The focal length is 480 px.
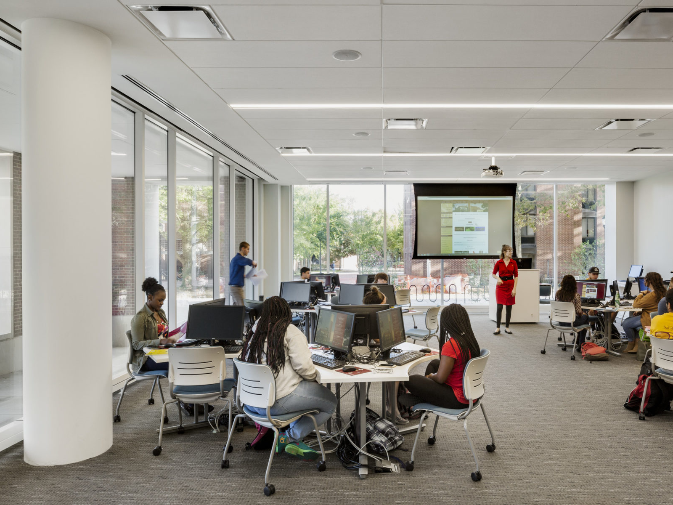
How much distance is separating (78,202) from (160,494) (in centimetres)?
218

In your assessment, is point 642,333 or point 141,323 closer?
point 141,323

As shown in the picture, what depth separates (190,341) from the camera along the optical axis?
4.74m

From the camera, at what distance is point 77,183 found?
361cm

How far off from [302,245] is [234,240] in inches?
123

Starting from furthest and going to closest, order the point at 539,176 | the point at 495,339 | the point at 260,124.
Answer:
1. the point at 539,176
2. the point at 495,339
3. the point at 260,124

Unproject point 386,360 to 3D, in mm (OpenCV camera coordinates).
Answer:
(419, 900, 3960)

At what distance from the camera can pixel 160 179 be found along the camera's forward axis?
21.7 feet

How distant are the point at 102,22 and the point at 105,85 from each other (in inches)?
18.7

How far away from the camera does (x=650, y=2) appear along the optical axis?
319 centimetres

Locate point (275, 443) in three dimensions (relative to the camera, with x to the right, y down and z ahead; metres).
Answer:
(-0.43, 1.33, 3.34)

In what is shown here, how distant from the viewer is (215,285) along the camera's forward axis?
8.52 meters

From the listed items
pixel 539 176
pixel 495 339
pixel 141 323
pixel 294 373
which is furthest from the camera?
pixel 539 176

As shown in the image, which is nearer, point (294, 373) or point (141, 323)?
point (294, 373)

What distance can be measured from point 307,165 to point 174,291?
159 inches

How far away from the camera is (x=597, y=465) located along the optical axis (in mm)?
3597

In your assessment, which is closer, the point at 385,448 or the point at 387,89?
the point at 385,448

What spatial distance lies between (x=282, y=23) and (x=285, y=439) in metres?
3.21

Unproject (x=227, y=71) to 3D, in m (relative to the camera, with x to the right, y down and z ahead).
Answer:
(-1.02, -1.70, 4.48)

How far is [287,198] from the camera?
41.8ft

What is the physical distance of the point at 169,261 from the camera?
6726 mm

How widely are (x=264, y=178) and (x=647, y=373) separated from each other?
8774 millimetres

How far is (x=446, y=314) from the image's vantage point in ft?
11.9
